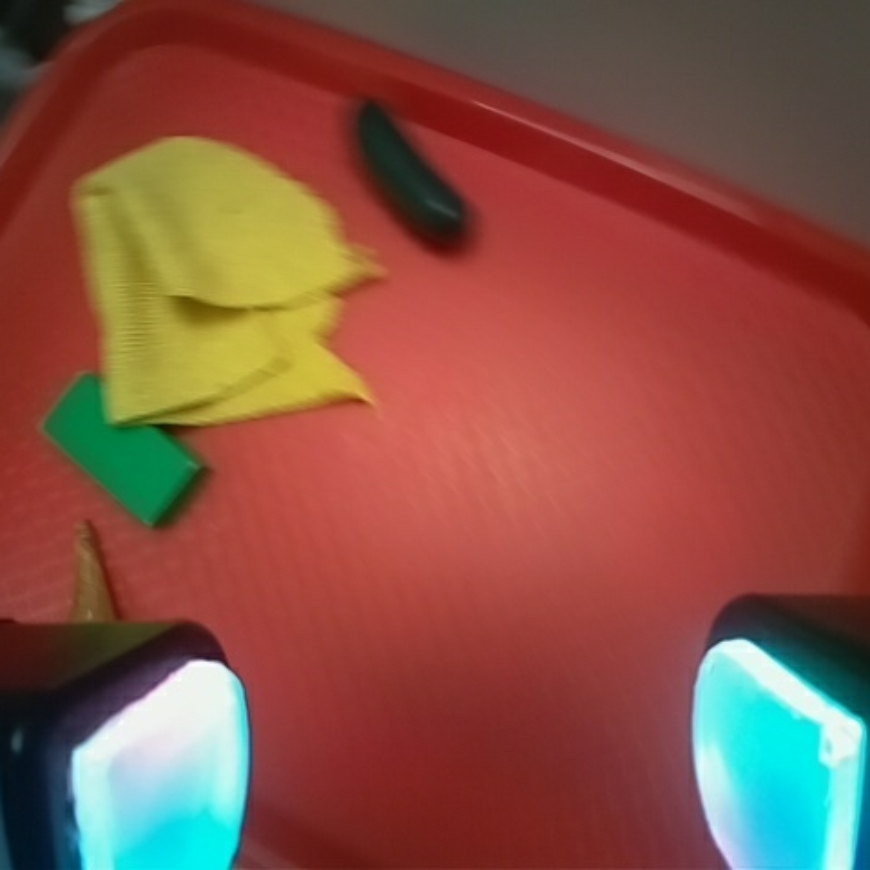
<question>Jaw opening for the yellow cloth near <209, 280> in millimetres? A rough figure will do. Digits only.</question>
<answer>111</answer>
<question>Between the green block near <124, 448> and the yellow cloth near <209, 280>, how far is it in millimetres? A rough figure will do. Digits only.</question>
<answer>73</answer>
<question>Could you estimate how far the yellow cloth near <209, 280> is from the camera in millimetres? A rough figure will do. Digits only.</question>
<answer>232</answer>
